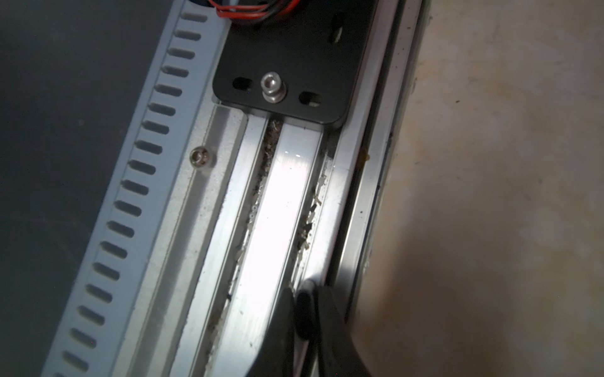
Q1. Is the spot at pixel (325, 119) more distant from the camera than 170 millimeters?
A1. no

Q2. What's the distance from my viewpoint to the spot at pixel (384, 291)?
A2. around 93 millimeters

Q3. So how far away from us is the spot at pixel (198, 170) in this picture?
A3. around 111 millimeters

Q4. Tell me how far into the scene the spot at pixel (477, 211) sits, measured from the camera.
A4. around 93 millimeters

